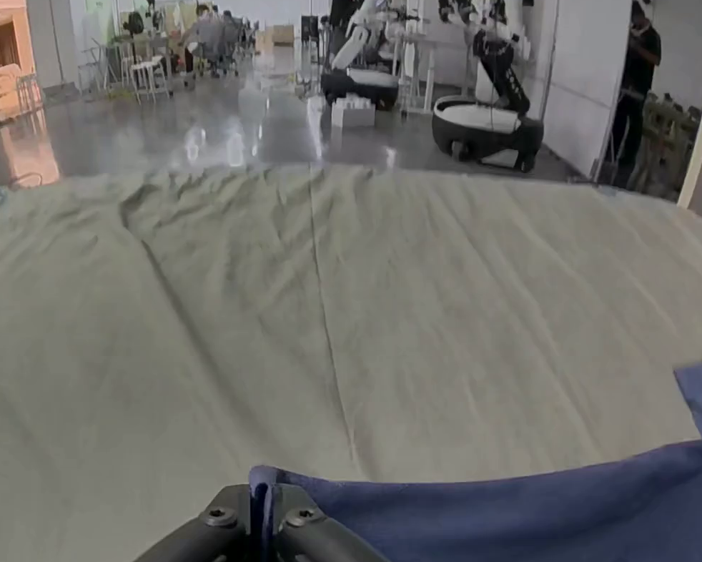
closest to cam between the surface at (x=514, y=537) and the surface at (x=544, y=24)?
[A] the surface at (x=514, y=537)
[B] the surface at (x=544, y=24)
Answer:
A
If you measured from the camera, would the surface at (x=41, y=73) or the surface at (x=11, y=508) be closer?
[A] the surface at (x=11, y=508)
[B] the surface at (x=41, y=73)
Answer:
A
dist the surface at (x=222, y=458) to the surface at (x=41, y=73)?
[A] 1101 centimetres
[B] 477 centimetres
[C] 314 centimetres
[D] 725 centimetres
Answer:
D
